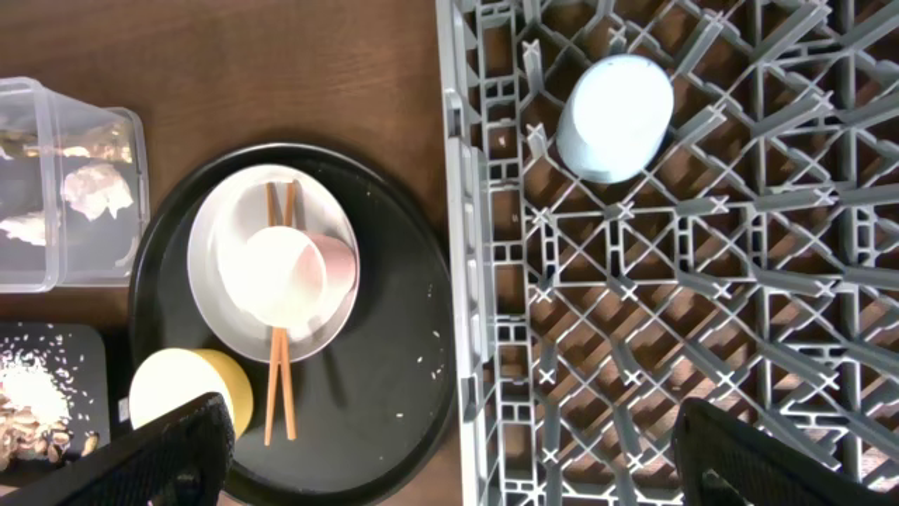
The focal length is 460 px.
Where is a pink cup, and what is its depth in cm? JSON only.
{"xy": [295, 280], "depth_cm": 35.0}
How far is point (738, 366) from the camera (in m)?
0.342
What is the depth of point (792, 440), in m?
0.327
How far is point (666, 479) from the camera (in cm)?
35.9
